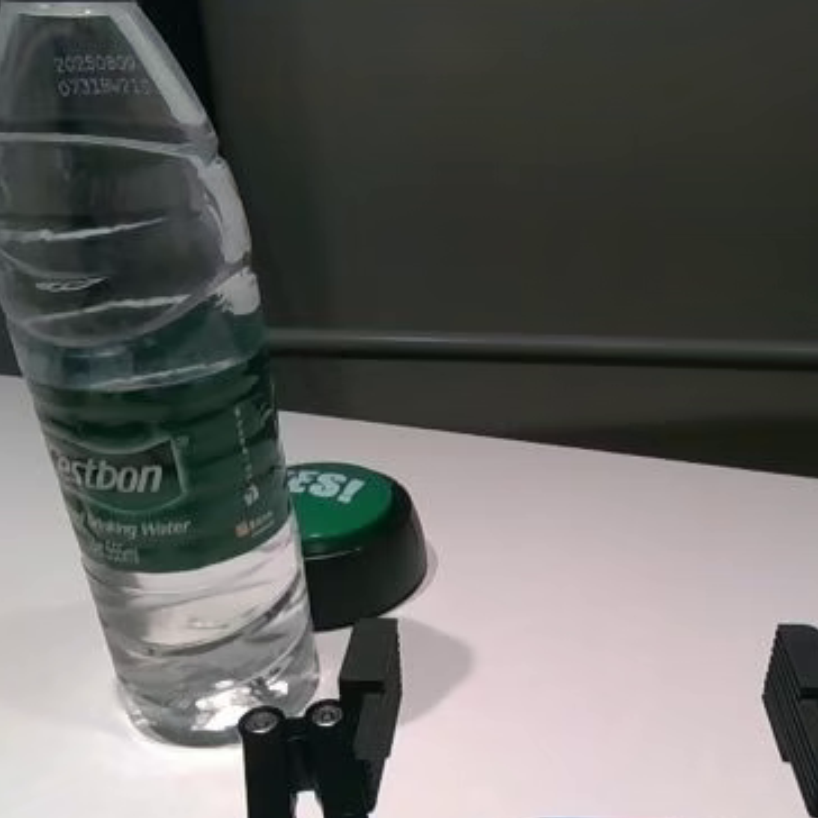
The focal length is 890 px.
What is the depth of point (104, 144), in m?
0.188
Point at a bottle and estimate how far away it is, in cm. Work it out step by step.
Pixel: (165, 416)
Opposite edges: (24, 382), (263, 339)
Span in pixels = √((263 − 24)² + (382 − 339)²) = 243 px
Real span ≈ 5.7 cm
Distance from the camera = focal length × real span ÷ span in pixels = 890 × 5.7 ÷ 243 = 20.9 cm
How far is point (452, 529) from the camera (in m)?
0.399
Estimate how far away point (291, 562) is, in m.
0.262
